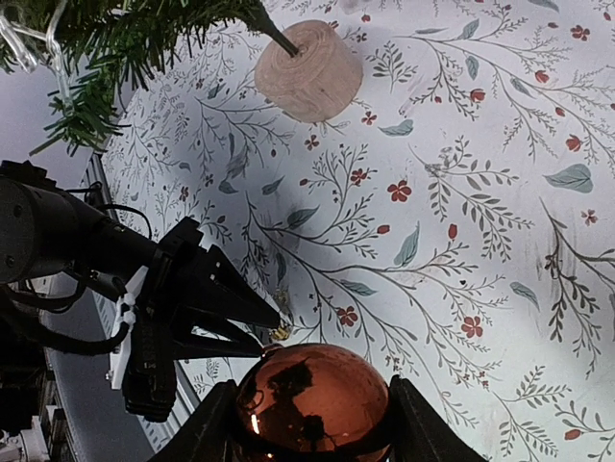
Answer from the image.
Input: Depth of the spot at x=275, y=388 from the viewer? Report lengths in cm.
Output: 7.3 cm.
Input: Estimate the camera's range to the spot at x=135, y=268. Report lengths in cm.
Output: 20.2 cm.
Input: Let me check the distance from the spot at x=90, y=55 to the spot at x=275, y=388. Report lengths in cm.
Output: 17.8 cm.
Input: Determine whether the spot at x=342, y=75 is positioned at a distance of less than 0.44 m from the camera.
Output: Yep.
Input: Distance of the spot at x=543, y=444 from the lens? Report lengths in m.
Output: 0.135 m.
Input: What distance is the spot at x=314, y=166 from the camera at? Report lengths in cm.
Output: 27.0 cm.
